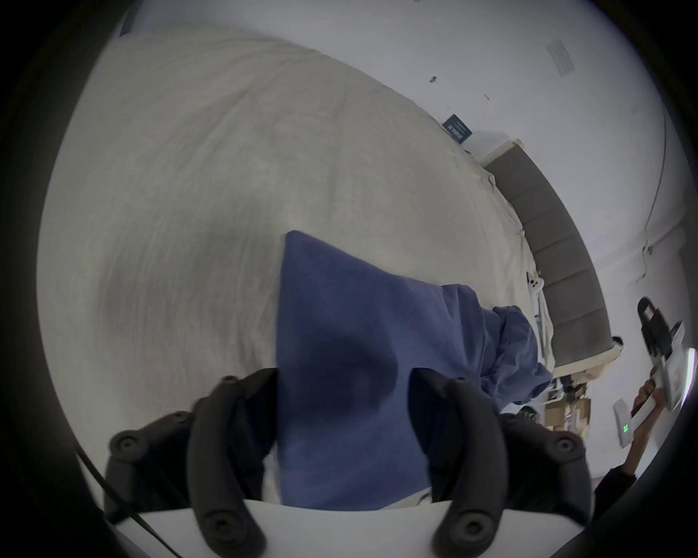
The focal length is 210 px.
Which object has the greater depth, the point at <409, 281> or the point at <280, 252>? the point at <409, 281>
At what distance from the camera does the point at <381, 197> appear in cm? 20.6 centimetres
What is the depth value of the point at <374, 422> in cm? 11.9 centimetres
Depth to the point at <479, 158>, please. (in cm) 96.8 centimetres
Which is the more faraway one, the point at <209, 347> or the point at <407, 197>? the point at <407, 197>
